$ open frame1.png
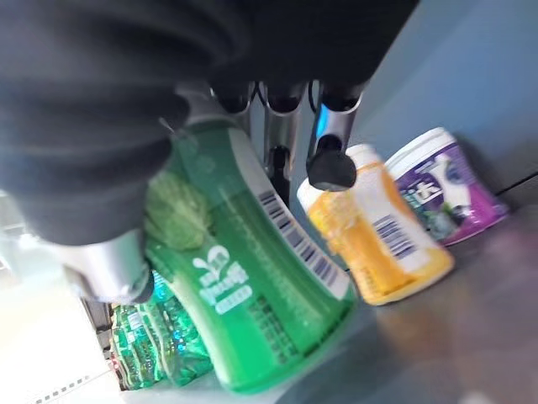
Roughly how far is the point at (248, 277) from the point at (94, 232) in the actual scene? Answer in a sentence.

The distance separating the point at (248, 277) and the point at (94, 232) is roughly 43 mm.

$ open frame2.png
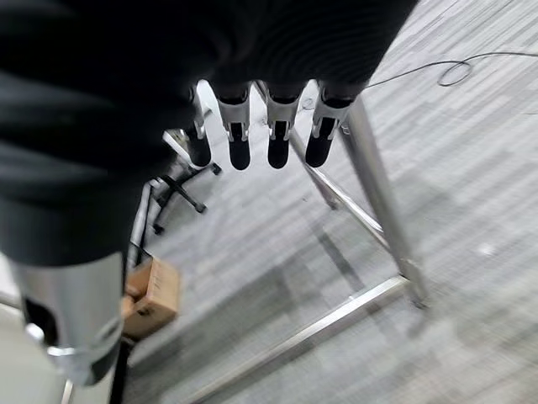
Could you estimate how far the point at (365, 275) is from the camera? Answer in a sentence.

In this image, the depth of the point at (365, 275) is roughly 773 mm.

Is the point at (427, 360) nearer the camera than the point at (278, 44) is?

Nope.

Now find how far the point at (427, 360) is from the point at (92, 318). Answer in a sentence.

The distance separating the point at (92, 318) and the point at (427, 360) is roughly 719 mm.

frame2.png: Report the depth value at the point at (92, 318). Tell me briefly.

The point at (92, 318) sits 75 mm from the camera.

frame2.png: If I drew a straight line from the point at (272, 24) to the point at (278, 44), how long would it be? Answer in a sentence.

Going straight from the point at (272, 24) to the point at (278, 44) covers 5 mm.

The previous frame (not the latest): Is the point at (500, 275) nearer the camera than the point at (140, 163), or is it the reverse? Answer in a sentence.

Of the point at (500, 275) and the point at (140, 163), nearest the camera position is the point at (140, 163).

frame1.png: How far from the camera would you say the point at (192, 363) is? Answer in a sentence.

The distance from the camera to the point at (192, 363) comes out to 215 mm.

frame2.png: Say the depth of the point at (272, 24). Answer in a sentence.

The z-distance from the camera to the point at (272, 24) is 62 mm.

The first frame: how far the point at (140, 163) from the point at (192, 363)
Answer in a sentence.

Going straight from the point at (140, 163) to the point at (192, 363) covers 206 mm.

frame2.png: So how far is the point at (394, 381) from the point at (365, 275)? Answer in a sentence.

The distance of the point at (394, 381) from the point at (365, 275) is about 264 mm.

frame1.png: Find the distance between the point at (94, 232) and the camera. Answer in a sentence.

In camera coordinates, the point at (94, 232) has a depth of 64 mm.

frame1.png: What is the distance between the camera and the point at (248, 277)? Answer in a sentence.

From the lens, the point at (248, 277) is about 80 mm away.

